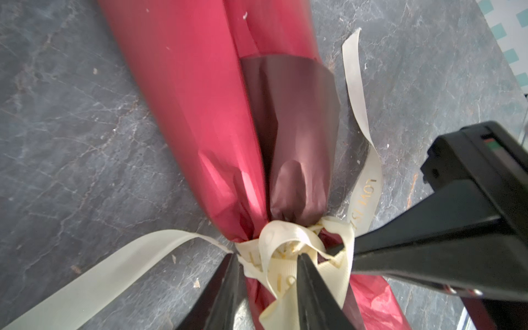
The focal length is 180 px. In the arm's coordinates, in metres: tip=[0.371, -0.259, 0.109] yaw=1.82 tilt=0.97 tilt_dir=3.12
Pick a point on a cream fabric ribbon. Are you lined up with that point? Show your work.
Cream fabric ribbon: at (268, 255)
Going straight down, the gripper lands at: (266, 265)
Gap right in the image ≈ 0.000 m
Gap up in the image ≈ 0.004 m
Image right, in the arm's axes = (cos(yaw), sin(yaw)) = (cos(1.82), sin(1.82)) = (-0.247, 0.969)
Image up, in the arm's axes = (-sin(yaw), cos(yaw)) = (-0.969, -0.247)
Move = gap right × image right + gap up × image up = 0.000 × (-0.247, 0.969) + 0.004 × (-0.969, -0.247) = (-0.004, -0.001) m
Target = tip + move = (0.371, -0.259) + (-0.004, -0.001) = (0.367, -0.260) m
Length of the move = √((-0.004)² + (-0.001)²) = 0.004 m
Lined up (within 0.02 m)? 0.004 < 0.02, so yes
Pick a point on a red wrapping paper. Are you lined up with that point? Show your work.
Red wrapping paper: at (186, 41)
Going straight down, the gripper lands at: (266, 265)
Gap right in the image ≈ -0.053 m
Gap up in the image ≈ 0.084 m
Image right, in the arm's axes = (cos(yaw), sin(yaw)) = (cos(1.82), sin(1.82)) = (-0.247, 0.969)
Image up, in the arm's axes = (-sin(yaw), cos(yaw)) = (-0.969, -0.247)
Move = gap right × image right + gap up × image up = -0.053 × (-0.247, 0.969) + 0.084 × (-0.969, -0.247) = (-0.068, -0.072) m
Target = tip + move = (0.371, -0.259) + (-0.068, -0.072) = (0.303, -0.331) m
Length of the move = √((-0.068)² + (-0.072)²) = 0.099 m
Lined up (within 0.02 m)? 0.099 ≥ 0.02, so no
